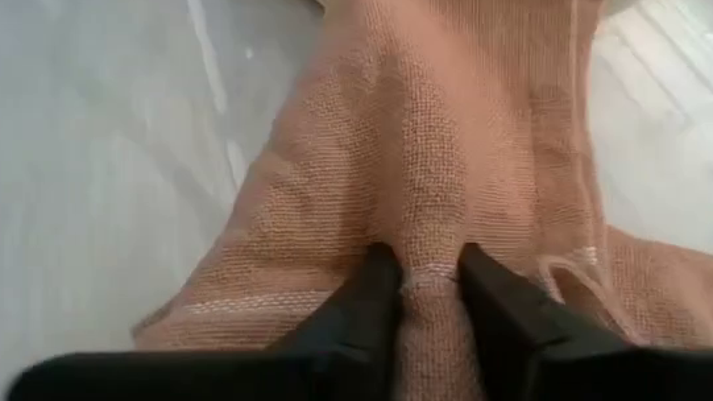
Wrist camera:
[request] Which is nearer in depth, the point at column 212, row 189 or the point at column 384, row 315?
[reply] The point at column 384, row 315
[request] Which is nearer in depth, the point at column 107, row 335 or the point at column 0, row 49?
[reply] The point at column 107, row 335
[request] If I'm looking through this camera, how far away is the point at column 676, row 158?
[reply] 130 mm
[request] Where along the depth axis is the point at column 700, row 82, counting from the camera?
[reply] 140 mm
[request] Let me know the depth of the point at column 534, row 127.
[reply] 128 mm
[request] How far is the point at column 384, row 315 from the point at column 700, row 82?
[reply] 149 mm
